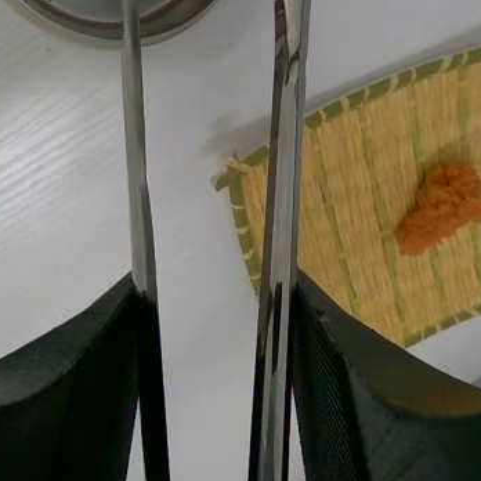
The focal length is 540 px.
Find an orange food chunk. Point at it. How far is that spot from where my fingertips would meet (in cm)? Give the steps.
Where the fingertips would meet: at (214, 276), depth: about 14.9 cm
Orange food chunk: at (451, 198), depth: about 33.3 cm
Ahead = object depth - fingertip depth = 33.3 - 14.9 = 18.4 cm
Right of the fingertips: about 14.2 cm
Down from the fingertips: about -2.3 cm
Total distance = sqrt(ahead^2 + right^2 + down^2) = sqrt(18.4^2 + 14.2^2 + (-2.3)^2) = 23.4 cm
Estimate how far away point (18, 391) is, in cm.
6.9
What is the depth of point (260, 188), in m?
0.312
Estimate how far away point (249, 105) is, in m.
0.305
